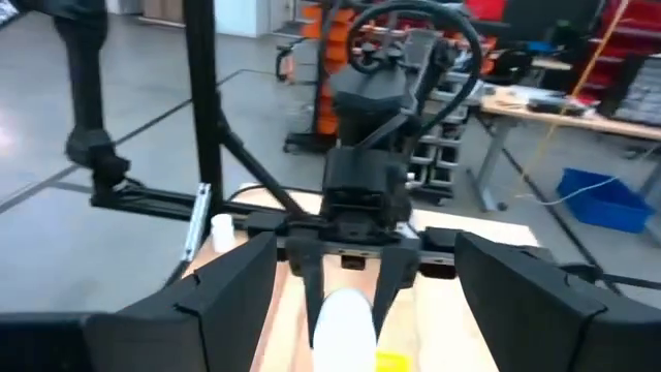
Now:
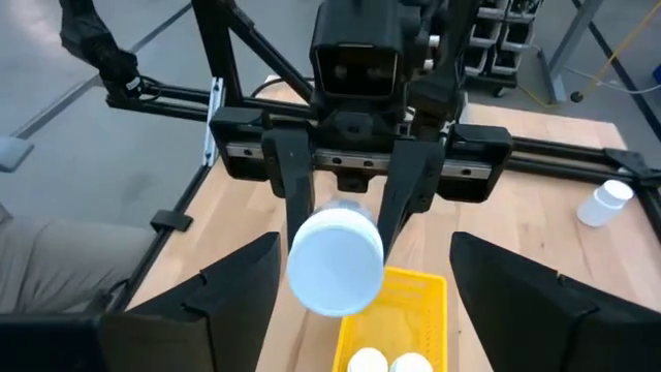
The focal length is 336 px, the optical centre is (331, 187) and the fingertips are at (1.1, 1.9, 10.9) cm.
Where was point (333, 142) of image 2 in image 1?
[336, 237]
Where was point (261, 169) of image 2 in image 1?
[281, 254]
